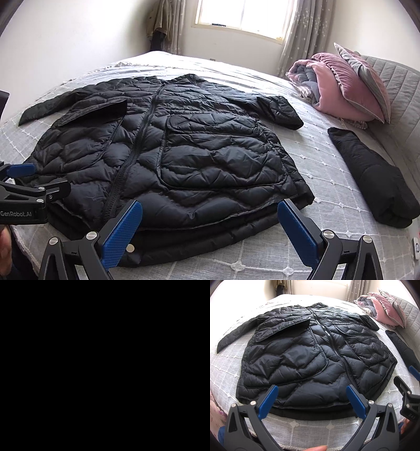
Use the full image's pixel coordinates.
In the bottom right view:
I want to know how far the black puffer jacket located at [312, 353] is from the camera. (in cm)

roughly 18.2 cm

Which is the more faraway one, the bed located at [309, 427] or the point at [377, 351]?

the point at [377, 351]

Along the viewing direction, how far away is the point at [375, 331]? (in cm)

roughly 35.2 cm

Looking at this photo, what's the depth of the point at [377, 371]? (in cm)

roughly 16.2 cm

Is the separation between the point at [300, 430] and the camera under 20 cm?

yes

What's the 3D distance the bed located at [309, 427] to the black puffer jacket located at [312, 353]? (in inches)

roughly 6.2 in

